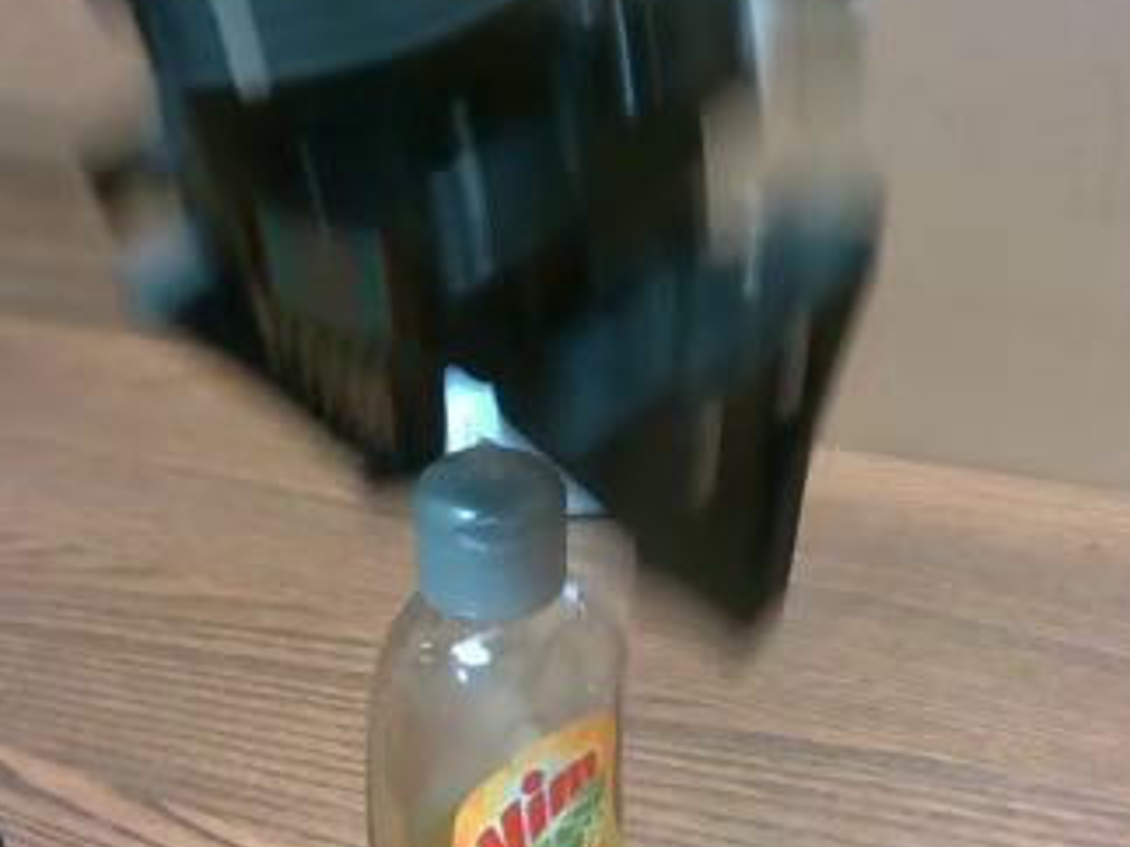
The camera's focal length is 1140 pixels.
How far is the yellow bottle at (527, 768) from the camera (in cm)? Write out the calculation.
True size ≈ 5.3 cm
Edges: (369, 768), (617, 768)
Size in pixels = 617 - 369 = 248 px
Distance = focal length × true size / size in pixels = 1140 × 5.3 / 248 = 24.4 cm
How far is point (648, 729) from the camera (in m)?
0.411
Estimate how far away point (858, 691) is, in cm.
43.4
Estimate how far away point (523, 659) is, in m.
0.228
